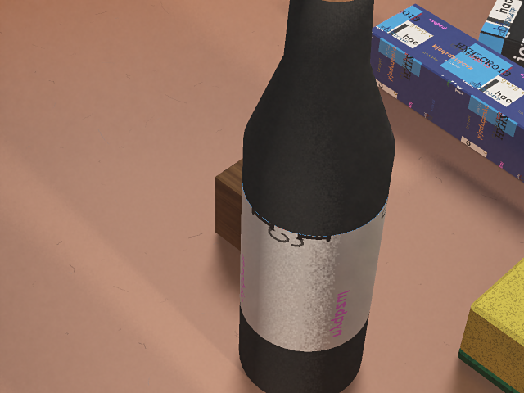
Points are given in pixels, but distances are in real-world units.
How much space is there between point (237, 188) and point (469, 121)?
15.9 cm

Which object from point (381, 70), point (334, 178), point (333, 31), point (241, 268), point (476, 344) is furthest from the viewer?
point (381, 70)

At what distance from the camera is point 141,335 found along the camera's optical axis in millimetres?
520

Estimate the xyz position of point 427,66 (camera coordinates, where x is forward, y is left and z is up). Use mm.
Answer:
(617, -96, 75)

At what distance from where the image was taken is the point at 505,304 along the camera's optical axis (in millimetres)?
488

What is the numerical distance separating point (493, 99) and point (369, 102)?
0.228 m

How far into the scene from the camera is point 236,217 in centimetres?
54.4

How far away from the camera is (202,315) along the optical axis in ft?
1.737

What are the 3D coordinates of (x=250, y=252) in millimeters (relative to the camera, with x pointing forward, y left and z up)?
(443, 5, -23)

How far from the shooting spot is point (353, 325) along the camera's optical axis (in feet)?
1.528

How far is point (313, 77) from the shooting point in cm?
37.7

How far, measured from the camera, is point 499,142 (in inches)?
23.66

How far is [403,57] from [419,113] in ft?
0.119

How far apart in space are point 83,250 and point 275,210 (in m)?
0.179

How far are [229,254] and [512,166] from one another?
0.172m

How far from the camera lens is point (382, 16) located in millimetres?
711

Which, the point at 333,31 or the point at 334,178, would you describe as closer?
the point at 333,31

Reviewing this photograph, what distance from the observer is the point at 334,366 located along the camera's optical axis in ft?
1.575

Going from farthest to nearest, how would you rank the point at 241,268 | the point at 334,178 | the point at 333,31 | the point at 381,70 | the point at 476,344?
the point at 381,70
the point at 476,344
the point at 241,268
the point at 334,178
the point at 333,31

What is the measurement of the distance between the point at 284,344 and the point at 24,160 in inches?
8.57

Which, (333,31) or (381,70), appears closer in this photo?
(333,31)

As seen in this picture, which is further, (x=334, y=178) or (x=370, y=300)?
(x=370, y=300)

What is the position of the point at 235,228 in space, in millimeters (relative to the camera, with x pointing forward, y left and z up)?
(550, 14, -16)
